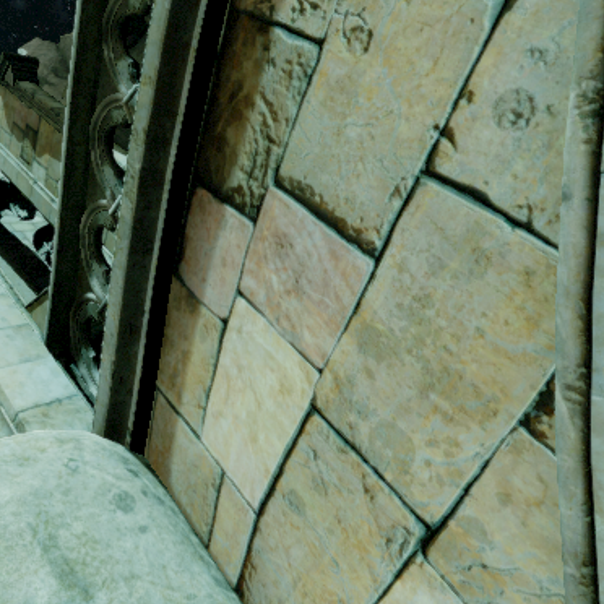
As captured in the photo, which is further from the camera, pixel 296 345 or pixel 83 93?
pixel 83 93

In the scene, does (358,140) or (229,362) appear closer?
(358,140)

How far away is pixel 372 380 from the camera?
2.10 metres

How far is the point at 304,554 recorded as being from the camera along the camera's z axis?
2463mm

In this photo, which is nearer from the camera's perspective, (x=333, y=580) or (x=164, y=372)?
(x=333, y=580)

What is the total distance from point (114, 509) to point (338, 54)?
230 centimetres

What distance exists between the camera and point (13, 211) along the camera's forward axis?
16391 millimetres

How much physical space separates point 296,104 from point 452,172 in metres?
0.72

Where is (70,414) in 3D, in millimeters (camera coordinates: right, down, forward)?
(-1560, 749, 3404)

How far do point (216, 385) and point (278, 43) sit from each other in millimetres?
1646

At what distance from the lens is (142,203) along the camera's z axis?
2.56 metres

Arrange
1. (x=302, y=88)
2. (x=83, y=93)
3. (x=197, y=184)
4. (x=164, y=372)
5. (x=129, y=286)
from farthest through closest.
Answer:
(x=83, y=93) > (x=164, y=372) > (x=129, y=286) > (x=197, y=184) > (x=302, y=88)

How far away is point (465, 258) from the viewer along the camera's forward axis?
181 cm

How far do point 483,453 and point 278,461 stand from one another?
945 mm

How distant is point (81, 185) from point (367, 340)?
8.24 ft

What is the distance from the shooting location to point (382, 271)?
1997mm

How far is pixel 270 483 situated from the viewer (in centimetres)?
252

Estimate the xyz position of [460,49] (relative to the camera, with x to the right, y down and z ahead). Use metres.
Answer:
(0.51, -0.83, 1.69)

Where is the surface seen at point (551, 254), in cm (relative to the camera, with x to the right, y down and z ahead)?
(73, -15, 166)

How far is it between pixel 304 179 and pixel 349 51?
0.52 m

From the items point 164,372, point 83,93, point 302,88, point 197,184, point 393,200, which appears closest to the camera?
point 393,200

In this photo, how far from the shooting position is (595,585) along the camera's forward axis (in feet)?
5.29

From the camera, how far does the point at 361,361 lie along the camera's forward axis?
2117mm
